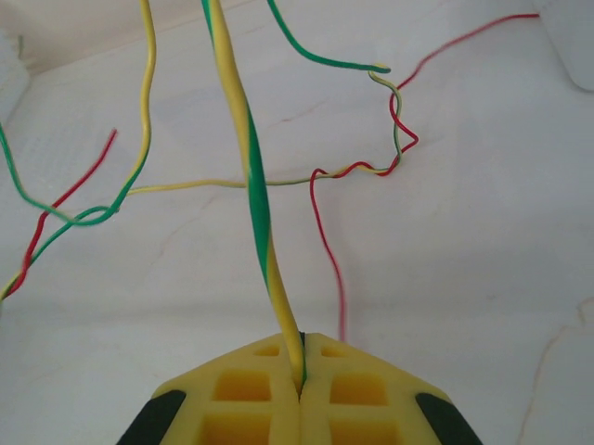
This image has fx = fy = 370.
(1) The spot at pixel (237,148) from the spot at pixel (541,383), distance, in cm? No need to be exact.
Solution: Estimated: 28 cm.
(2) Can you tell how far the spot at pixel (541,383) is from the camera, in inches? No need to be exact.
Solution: About 7 in from the camera.
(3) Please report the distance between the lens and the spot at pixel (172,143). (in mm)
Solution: It's 372 mm away.
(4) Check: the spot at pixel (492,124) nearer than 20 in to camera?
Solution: Yes.
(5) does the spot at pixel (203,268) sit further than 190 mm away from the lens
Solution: Yes.
